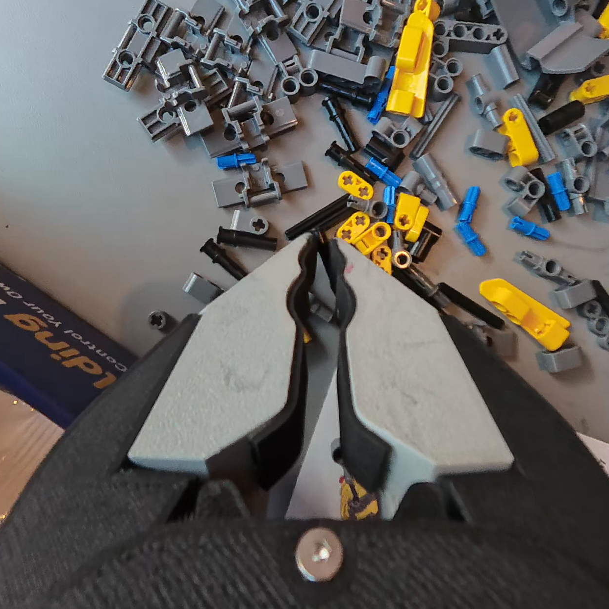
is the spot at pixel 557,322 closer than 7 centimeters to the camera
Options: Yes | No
No
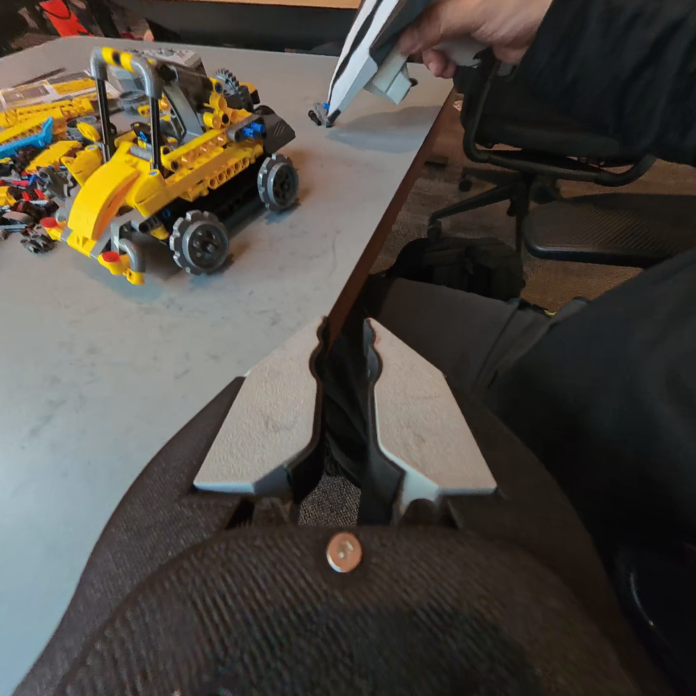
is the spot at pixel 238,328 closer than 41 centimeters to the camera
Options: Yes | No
Yes
